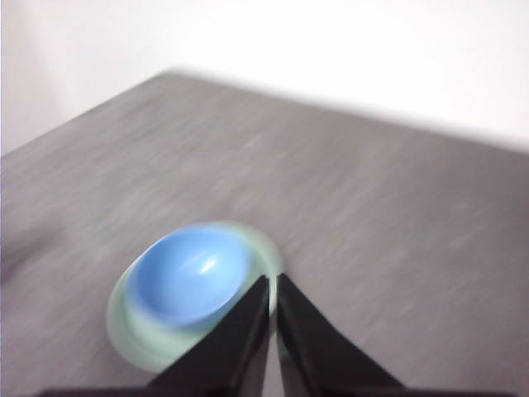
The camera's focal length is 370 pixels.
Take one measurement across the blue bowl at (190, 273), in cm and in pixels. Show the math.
Real size ~ 13.4 cm
Edge pixels: (148, 315), (231, 232)
Size in the image = sqrt((231 - 148)**2 + (315 - 232)**2) = 117 px
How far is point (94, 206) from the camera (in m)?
0.624
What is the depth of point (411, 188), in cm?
61.2
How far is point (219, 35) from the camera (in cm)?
87.8
